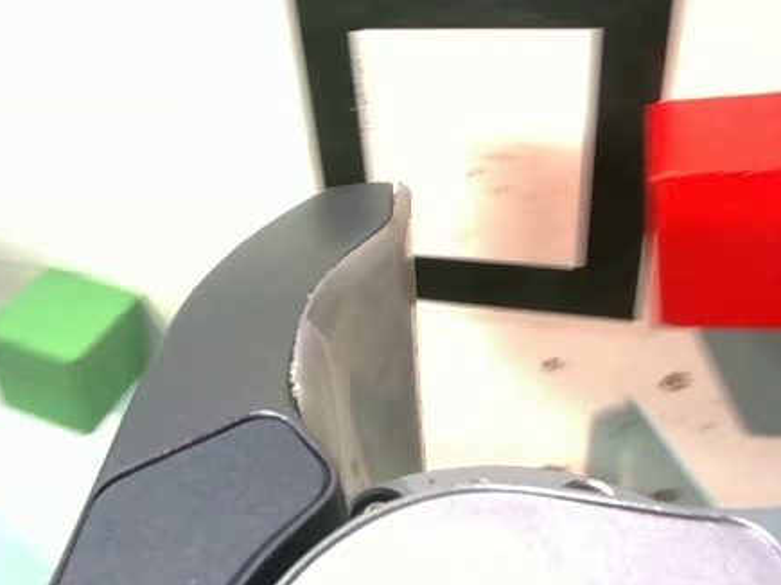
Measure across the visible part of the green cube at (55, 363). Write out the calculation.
Real size ≈ 5.3 cm
Edges: (37, 414), (88, 278)
Apparent size = √((88 - 37)² + (414 - 278)²) = 145 px
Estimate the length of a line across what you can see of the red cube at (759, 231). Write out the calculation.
Real size ≈ 5.3 cm
Edges: (759, 96), (759, 327)
Apparent size = 327 - 96 = 231 px
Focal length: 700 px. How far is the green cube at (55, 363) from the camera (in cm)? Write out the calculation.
Distance from the camera = focal length · real size / apparent size = 700 · 5.3 / 145 = 25.6 cm
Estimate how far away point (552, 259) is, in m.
0.207
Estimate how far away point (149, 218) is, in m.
0.242
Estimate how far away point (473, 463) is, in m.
0.267
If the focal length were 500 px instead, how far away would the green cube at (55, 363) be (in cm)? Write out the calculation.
Distance from the camera = focal length · real size / apparent size = 500 · 5.3 / 145 = 18.3 cm
